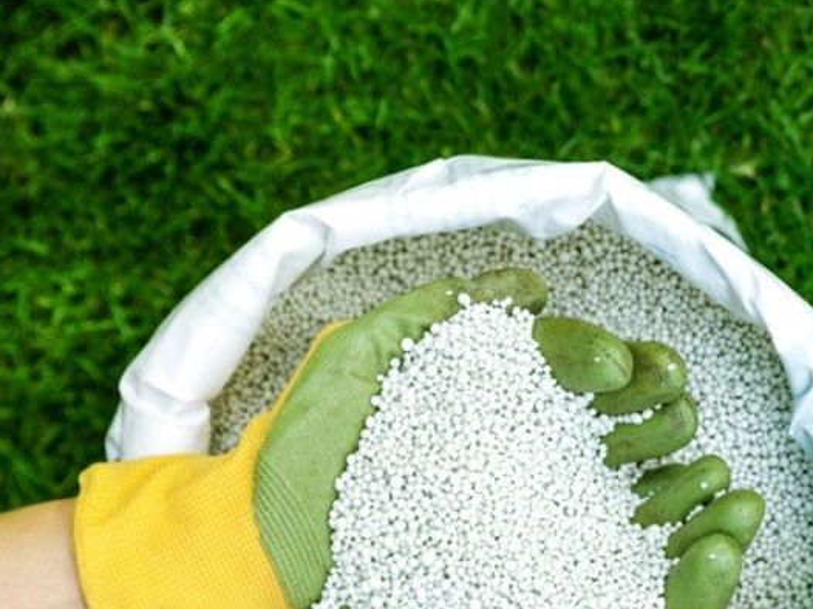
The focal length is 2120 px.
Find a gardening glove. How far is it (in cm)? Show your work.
Position in the image: (288, 469)
Opposite edges: (82, 592), (666, 347)
Size in the image = √((666 − 82)² + (592 − 347)²) = 633 px
True size ≈ 21.7 cm
Depth = focal length × true size / size in the image = 2120 × 21.7 / 633 = 72.7 cm
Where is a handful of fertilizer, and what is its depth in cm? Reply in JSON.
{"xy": [534, 512], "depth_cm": 73.5}
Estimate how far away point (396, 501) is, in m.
0.725
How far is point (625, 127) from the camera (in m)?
0.859
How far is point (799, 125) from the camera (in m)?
0.858
